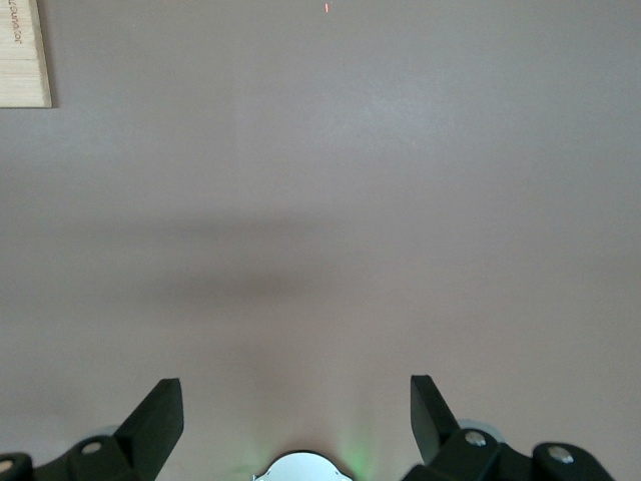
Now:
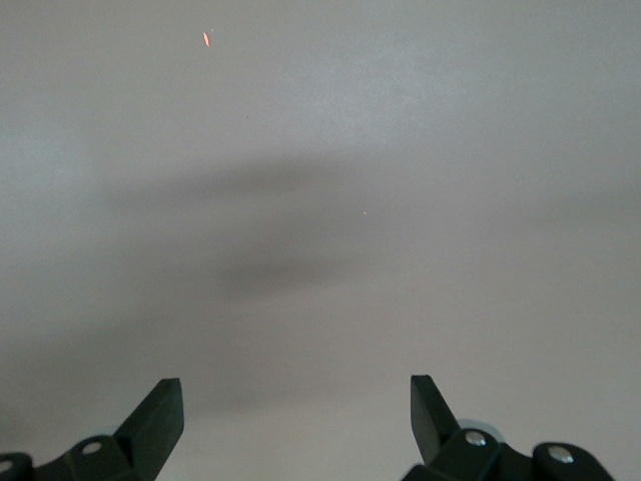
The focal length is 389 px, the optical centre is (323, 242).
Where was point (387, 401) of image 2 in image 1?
[410, 291]
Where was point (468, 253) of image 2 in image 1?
[484, 183]
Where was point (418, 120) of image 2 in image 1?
[462, 83]
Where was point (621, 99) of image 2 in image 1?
[601, 88]
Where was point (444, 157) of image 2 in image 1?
[476, 111]
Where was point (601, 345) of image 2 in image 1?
[571, 269]
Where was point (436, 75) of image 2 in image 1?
[479, 54]
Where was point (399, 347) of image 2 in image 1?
[425, 248]
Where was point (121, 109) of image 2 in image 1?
[264, 45]
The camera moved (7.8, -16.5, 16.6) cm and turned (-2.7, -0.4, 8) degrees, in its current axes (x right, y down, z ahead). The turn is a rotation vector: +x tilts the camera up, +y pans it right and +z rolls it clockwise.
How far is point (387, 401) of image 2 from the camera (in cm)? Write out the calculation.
In image 1: (410, 291)
Lens distortion: small
Without the rotation = (410, 291) rotated by (2.7, 0.4, -8) degrees = (417, 260)
Disparity in y = 260 − 401 = -141 px
Pixels from centre = 260 − 242 = 18 px
Depth = (focal length × move down − pixels from centre × move ahead) ÷ disparity = (389 × (-16.5) − 18 × 16.6) ÷ (-141) = (-6418.5 − 298.8) ÷ (-141) = -6717.3 ÷ (-141) = 47.6 cm
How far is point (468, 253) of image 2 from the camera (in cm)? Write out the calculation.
In image 1: (484, 183)
Lens distortion: small
Without the rotation = (484, 183) rotated by (2.7, 0.4, -8) degrees = (478, 142)
Disparity in y = 142 − 253 = -111 px
Pixels from centre = 142 − 242 = -100 px
Depth = (focal length × move down − pixels from centre × move ahead) ÷ disparity = (389 × (-16.5) − (-100) × 16.6) ÷ (-111) = (-6418.5 − (-1660)) ÷ (-111) = -4758.5 ÷ (-111) = 42.9 cm
